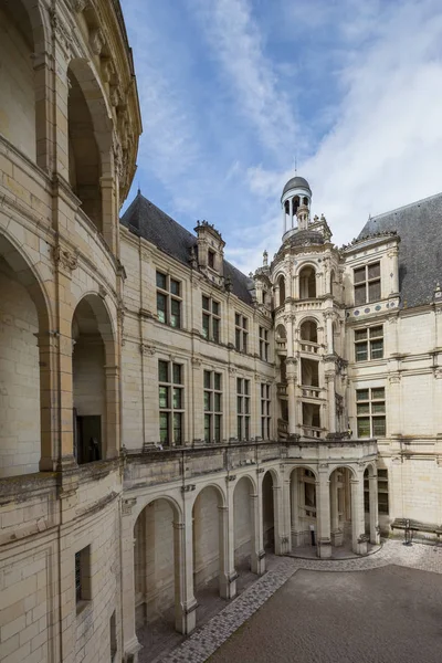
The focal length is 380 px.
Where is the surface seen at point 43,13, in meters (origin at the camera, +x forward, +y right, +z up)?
(5.99, -2.77, 4.97)

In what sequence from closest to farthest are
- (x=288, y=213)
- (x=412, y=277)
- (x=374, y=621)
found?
(x=374, y=621) → (x=412, y=277) → (x=288, y=213)

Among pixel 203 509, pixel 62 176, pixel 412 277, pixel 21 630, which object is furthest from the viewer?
pixel 412 277

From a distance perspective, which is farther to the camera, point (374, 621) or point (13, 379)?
point (374, 621)

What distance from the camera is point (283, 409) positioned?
23156 mm

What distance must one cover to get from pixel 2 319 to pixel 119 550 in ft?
19.6

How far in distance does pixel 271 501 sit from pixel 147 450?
39.6ft

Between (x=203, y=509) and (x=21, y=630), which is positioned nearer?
(x=21, y=630)

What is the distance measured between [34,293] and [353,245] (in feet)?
72.5

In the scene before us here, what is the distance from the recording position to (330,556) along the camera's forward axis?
18344 millimetres

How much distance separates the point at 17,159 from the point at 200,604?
1557 cm

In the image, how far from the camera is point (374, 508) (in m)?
20.3

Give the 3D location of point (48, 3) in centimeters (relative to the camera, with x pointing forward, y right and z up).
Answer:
(605, -273, 518)

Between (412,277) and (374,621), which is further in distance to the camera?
(412,277)

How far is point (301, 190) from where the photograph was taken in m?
27.2

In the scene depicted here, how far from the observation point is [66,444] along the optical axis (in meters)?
5.87

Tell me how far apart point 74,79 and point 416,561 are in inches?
876

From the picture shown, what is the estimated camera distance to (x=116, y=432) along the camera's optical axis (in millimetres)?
8633

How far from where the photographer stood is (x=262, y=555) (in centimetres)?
1688

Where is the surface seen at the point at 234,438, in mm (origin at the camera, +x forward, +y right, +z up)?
(18297, 660, -5097)

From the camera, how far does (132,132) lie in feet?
36.7

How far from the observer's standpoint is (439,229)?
23531mm

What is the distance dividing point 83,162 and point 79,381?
5.69 meters
